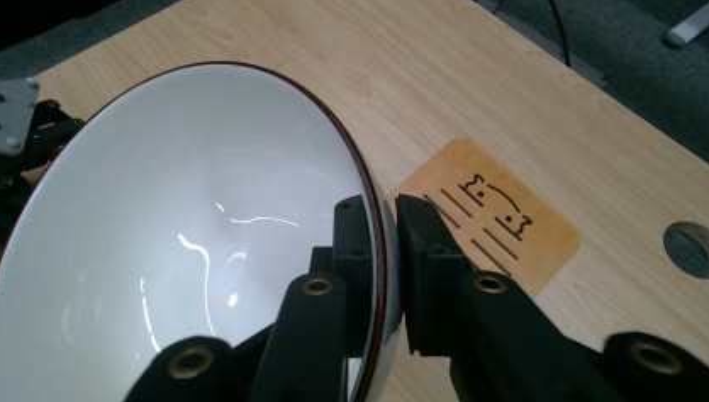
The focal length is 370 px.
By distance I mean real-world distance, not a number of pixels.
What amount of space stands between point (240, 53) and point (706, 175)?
0.465 meters

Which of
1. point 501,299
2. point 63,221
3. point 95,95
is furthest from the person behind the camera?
point 95,95

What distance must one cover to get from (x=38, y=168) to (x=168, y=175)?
22.4cm

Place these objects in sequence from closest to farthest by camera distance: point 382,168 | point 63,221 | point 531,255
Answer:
point 63,221, point 531,255, point 382,168

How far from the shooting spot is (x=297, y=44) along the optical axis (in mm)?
393

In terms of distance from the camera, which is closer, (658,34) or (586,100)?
(586,100)

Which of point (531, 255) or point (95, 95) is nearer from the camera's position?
point (531, 255)

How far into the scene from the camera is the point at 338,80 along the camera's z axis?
374 mm

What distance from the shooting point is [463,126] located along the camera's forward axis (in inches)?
13.95

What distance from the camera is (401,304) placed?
0.088 meters

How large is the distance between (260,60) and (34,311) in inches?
12.01

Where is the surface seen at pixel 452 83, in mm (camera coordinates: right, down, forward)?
(99, -119, 375)

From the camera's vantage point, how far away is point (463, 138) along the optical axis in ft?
1.136

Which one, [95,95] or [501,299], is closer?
[501,299]

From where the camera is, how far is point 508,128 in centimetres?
35.4

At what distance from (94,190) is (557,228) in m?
0.325

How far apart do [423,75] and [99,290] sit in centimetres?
33.0

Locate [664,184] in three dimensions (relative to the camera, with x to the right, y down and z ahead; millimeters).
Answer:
(281, -15, 333)

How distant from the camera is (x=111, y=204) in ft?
0.552

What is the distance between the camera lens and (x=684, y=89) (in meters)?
1.153

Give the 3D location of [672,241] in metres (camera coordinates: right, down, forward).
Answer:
(0.272, 0.035, 0.315)

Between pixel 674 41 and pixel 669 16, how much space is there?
0.487 ft

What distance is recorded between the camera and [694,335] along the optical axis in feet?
0.926
